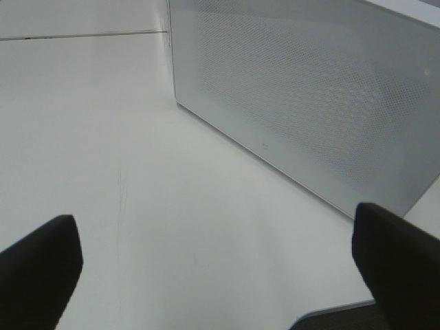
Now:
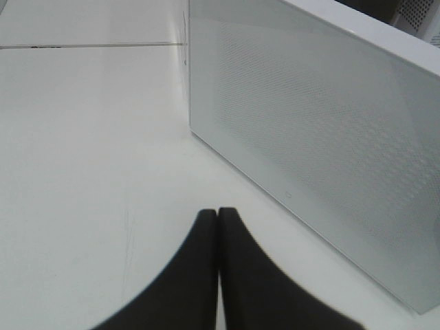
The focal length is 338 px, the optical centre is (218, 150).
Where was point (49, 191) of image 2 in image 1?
[44, 157]
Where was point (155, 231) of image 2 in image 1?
[147, 188]
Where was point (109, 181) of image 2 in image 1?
[101, 148]
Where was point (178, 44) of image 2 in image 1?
[163, 31]
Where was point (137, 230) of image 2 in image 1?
[130, 188]
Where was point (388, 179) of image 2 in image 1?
[353, 114]
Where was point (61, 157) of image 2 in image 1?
[55, 128]
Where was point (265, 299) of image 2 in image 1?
on the gripper
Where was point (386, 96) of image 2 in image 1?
[345, 33]
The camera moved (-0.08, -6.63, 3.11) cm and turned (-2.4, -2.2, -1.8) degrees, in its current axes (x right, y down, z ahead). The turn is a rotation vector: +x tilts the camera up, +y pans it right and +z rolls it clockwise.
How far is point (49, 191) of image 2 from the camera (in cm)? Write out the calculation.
Match in image 1: (44, 157)
Lens distortion: small
Corrected for the turn = (44, 157) rotated by (2.4, 2.2, 1.8) degrees = (60, 138)
Shift in y = 138 − 191 = -53 px
Pixels from centre = 138 − 150 = -12 px
Depth = (focal length × move down − pixels from centre × move ahead) ÷ shift = (338 × (-6.63) − (-12) × 3.11) ÷ (-53) = (-2240.94 − (-37.32)) ÷ (-53) = -2203.62 ÷ (-53) = 41.6 cm
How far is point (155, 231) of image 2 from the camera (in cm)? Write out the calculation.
Match in image 1: (147, 188)
Lens distortion: small
Corrected for the turn = (147, 188) rotated by (2.4, 2.2, 1.8) degrees = (160, 171)
Shift in y = 171 − 231 = -60 px
Pixels from centre = 171 − 150 = 21 px
Depth = (focal length × move down − pixels from centre × move ahead) ÷ shift = (338 × (-6.63) − 21 × 3.11) ÷ (-60) = (-2240.94 − 65.31) ÷ (-60) = -2306.25 ÷ (-60) = 38.4 cm
